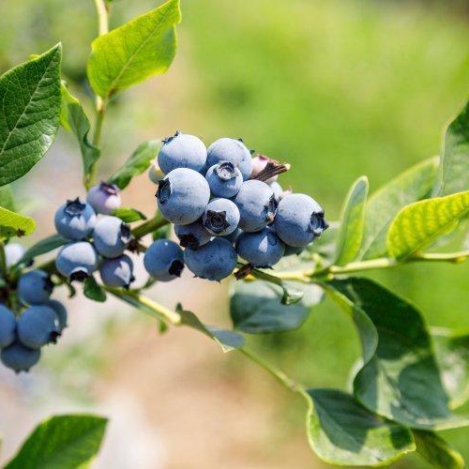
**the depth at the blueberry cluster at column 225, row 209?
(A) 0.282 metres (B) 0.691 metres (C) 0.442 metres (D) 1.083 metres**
(A)

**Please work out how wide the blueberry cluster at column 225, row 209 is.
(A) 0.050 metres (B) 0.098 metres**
(A)

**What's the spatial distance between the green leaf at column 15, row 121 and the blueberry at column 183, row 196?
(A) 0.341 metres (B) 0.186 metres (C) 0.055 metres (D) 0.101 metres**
(C)

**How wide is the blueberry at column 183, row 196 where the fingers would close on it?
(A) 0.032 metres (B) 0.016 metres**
(B)

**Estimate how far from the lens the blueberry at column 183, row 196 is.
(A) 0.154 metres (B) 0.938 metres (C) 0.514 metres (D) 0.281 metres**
(D)

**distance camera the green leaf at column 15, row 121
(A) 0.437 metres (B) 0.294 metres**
(B)

